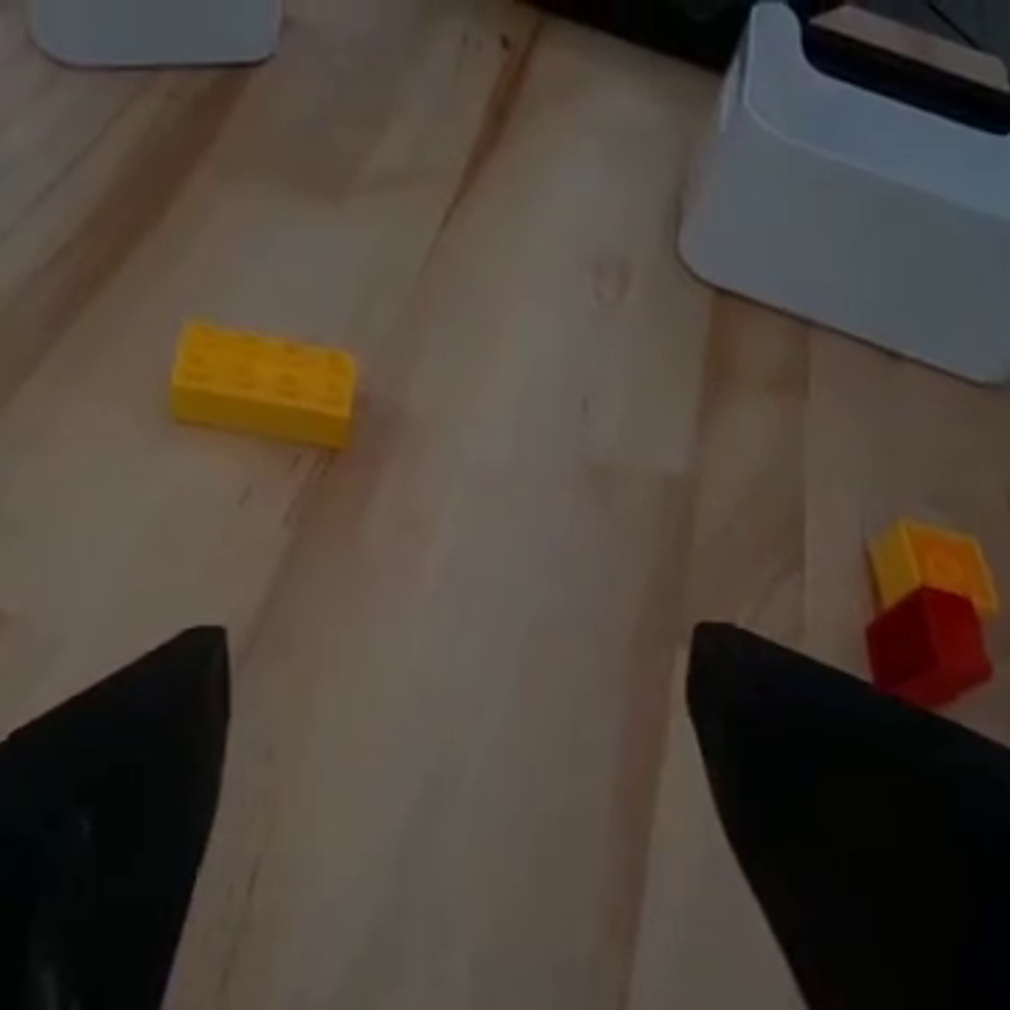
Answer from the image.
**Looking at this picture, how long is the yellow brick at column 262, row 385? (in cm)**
6.5cm

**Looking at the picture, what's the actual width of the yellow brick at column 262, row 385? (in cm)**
3.7cm

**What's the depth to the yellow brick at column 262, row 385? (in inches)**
12.7in

